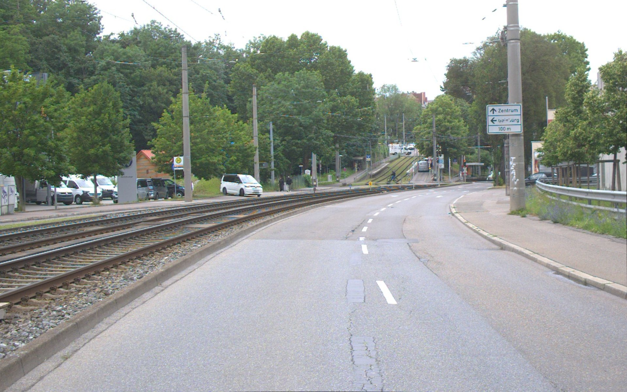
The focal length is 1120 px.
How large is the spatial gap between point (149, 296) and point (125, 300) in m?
1.35

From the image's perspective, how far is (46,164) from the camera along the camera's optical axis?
5956 centimetres

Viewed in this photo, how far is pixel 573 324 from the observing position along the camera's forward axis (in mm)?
11859

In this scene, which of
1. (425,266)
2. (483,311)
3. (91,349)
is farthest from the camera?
(425,266)

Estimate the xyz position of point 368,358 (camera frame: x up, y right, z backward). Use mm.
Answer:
(-1381, 475, -9356)

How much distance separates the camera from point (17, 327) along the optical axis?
35.7ft

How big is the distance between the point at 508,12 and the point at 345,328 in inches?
1269

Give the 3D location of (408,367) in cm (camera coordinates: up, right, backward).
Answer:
(-140, 78, -899)

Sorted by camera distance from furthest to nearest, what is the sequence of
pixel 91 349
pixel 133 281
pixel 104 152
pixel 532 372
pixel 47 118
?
pixel 104 152
pixel 47 118
pixel 133 281
pixel 91 349
pixel 532 372

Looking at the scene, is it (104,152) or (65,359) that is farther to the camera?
(104,152)

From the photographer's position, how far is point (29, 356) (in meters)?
8.50

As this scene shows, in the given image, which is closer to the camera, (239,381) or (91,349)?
(239,381)

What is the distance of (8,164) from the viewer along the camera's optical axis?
60.0 meters

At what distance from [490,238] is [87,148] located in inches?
1879

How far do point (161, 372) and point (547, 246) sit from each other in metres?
16.2

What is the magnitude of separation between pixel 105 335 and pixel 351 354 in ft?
8.29

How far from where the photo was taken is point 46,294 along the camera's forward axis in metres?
14.3

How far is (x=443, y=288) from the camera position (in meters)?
15.9

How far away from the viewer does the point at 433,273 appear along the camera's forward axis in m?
18.4

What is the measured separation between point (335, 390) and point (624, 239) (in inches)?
690

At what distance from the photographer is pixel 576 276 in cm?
1722

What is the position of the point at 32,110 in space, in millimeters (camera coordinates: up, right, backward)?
(4335, -14902, -59698)

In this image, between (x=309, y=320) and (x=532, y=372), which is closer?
(x=532, y=372)
